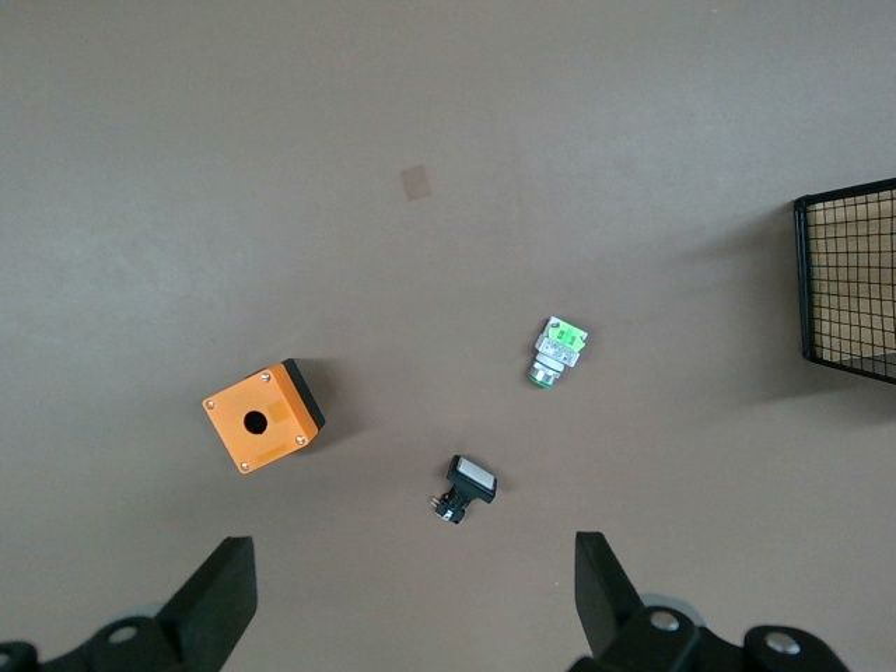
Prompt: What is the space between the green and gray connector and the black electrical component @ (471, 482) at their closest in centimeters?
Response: 10.1 cm

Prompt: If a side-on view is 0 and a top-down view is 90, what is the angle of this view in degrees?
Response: 82 degrees

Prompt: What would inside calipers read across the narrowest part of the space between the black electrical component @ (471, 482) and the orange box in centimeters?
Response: 12.7 cm

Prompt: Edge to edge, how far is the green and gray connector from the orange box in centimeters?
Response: 20.2 cm

